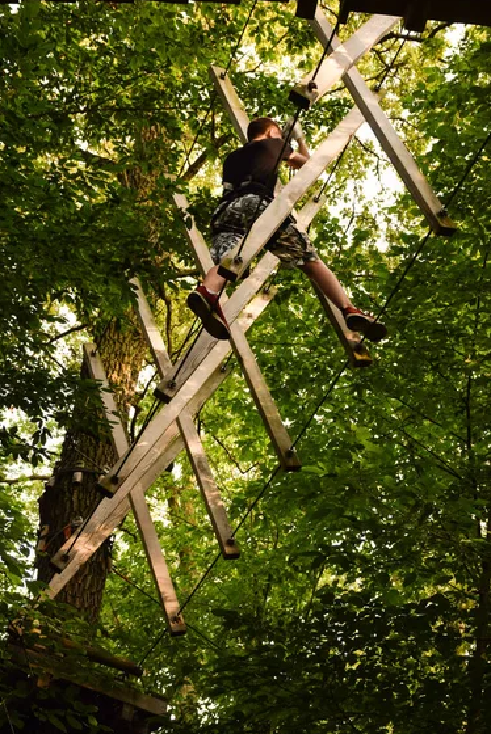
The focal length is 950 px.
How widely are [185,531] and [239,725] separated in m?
7.46

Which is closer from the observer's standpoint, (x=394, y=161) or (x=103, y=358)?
(x=394, y=161)

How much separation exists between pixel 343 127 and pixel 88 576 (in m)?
4.78

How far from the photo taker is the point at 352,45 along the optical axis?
5.44 metres

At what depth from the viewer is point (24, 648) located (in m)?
5.96

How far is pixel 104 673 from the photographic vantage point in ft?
21.8

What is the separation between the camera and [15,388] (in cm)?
635

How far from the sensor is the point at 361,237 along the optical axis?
10488 mm

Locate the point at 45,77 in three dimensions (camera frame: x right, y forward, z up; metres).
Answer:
(-1.79, 8.51, 2.59)

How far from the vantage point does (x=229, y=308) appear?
5.75 m

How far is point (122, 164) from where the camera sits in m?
8.13

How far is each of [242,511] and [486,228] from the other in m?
3.99

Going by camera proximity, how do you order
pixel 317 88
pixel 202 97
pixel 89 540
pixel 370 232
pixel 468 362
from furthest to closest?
pixel 370 232 → pixel 202 97 → pixel 468 362 → pixel 89 540 → pixel 317 88

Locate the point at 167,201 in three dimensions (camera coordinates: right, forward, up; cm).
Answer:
(-64, 776, 135)

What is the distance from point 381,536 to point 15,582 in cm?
242

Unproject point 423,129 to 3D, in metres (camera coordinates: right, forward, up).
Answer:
(1.76, 9.41, 2.35)

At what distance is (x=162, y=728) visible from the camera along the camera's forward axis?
6.96m

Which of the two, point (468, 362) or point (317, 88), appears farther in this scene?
point (468, 362)

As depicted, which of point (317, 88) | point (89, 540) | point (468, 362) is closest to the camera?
point (317, 88)

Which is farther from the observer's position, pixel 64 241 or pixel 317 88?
pixel 64 241

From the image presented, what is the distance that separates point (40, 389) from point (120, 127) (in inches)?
157

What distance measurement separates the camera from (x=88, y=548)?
6317 mm

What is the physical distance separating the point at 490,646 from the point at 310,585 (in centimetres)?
578
